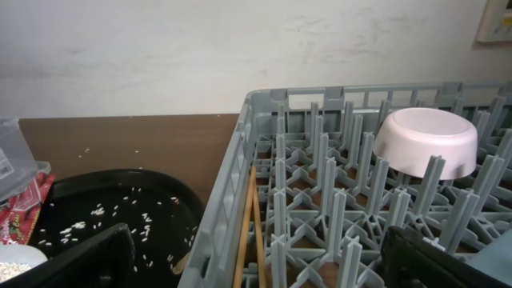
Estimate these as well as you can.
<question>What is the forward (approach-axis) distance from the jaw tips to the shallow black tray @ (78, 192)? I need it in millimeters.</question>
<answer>Roughly 262mm ahead of the tips.</answer>
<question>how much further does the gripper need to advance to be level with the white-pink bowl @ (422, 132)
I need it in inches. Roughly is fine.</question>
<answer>8in from the fingertips.</answer>
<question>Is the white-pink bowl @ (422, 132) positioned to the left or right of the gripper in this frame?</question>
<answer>I'd say right.</answer>
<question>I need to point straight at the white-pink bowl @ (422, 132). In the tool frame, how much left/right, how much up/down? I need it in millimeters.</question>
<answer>Go 195mm right and 42mm down.</answer>
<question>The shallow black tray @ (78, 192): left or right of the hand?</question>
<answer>Easy: left.</answer>
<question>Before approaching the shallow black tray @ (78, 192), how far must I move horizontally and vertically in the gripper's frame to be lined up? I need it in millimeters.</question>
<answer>It's 277mm left and 167mm down.</answer>
